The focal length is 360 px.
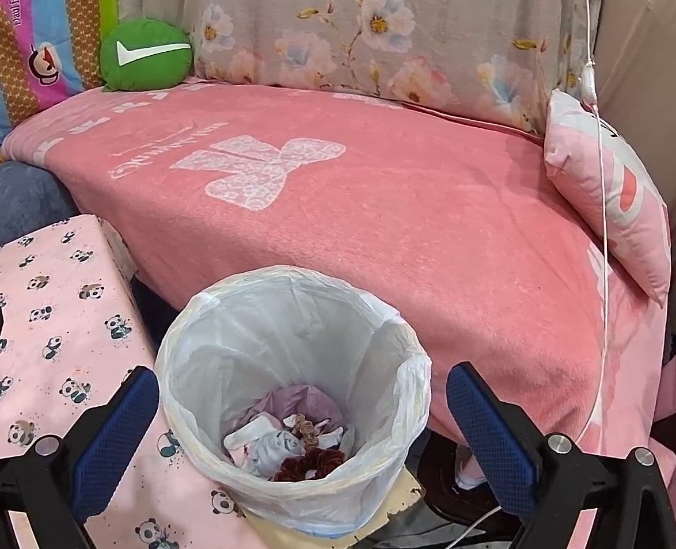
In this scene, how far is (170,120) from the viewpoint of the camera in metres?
0.709

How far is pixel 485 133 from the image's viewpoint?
773 millimetres

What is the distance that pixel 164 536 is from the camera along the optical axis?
0.611ft

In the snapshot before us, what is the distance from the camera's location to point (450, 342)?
0.356m

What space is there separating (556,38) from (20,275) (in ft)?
3.675

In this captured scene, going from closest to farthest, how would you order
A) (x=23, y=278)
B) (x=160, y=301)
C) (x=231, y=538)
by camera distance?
(x=231, y=538)
(x=23, y=278)
(x=160, y=301)

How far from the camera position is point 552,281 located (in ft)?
1.296

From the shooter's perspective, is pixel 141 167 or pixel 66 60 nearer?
pixel 141 167

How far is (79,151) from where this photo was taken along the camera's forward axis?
0.579m

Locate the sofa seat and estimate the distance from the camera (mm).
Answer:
(387, 231), 434 mm

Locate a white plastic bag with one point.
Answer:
(295,346)

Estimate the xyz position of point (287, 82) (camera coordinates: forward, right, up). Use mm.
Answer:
(983, -146, 595)

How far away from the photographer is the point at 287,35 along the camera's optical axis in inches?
34.04

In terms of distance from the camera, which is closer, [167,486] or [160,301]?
[167,486]

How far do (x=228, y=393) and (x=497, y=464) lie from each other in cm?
41.8

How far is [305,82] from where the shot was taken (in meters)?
0.960

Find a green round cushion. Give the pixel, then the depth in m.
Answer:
(145, 54), 0.924 m

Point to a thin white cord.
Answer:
(605, 231)

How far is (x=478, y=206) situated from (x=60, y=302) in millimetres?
585

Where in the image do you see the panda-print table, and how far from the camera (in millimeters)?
[71,346], 295 millimeters

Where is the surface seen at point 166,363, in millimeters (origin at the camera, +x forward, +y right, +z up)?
(282, -150, -79)

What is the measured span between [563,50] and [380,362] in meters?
0.801
